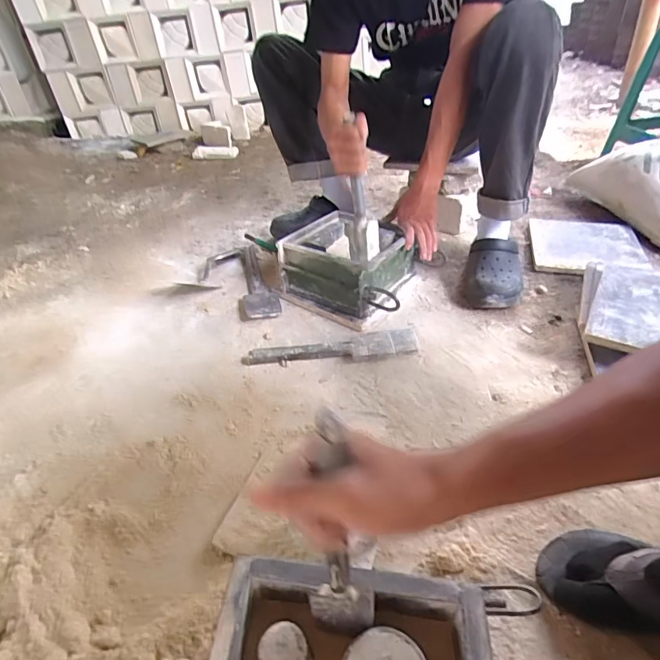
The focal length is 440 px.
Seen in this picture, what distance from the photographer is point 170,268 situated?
110.5cm

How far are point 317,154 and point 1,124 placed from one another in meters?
1.771

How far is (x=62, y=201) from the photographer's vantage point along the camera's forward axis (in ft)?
5.163

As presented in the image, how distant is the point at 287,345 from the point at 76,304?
1.686ft

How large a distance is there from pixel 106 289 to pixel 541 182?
1.436 meters

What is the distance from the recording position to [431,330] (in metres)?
0.899

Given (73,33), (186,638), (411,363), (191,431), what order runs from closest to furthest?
1. (186,638)
2. (191,431)
3. (411,363)
4. (73,33)

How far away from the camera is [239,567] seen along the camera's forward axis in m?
0.429

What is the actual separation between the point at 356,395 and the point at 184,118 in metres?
1.792

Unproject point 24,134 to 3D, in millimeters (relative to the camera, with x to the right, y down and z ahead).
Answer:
(-1373, -878, 1997)

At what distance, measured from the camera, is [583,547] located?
1.764 feet

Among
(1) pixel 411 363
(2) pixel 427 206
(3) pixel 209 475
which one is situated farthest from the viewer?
(2) pixel 427 206

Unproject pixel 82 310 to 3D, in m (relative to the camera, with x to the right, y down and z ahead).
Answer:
(-0.548, -0.044, 0.983)

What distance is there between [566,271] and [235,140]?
1.558 metres

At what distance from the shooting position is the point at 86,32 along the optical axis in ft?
5.744

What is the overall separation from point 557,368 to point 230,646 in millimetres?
668

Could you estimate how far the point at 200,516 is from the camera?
0.617 meters

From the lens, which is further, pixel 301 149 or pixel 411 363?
pixel 301 149

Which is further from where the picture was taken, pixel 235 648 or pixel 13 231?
pixel 13 231

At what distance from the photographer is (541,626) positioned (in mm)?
496

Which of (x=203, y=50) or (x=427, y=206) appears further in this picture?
(x=203, y=50)

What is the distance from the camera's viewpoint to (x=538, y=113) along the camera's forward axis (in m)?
0.813

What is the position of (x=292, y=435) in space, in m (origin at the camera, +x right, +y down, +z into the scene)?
(-0.059, 0.169, 0.709)
